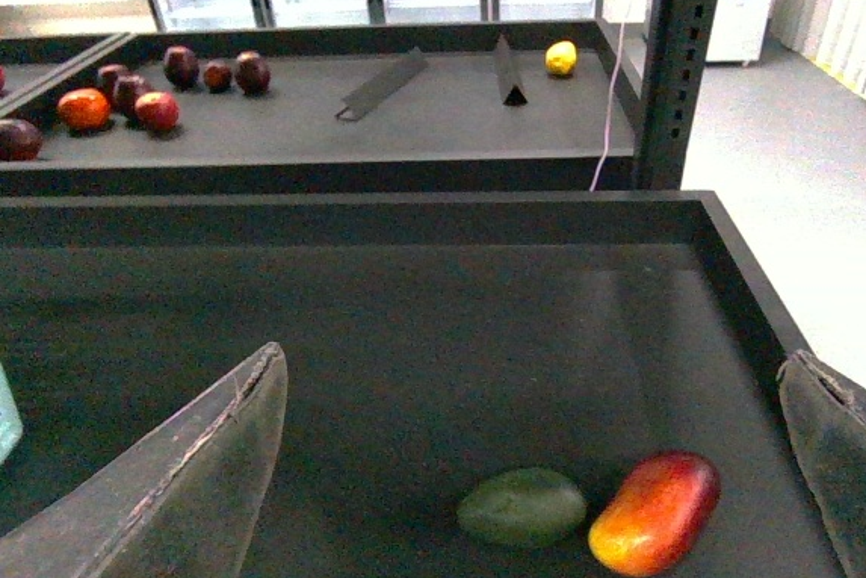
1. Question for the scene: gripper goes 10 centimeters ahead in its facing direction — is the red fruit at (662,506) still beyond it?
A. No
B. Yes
B
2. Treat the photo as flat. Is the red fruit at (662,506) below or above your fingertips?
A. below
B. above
A
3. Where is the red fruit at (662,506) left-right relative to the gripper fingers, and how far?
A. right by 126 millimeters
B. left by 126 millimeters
A
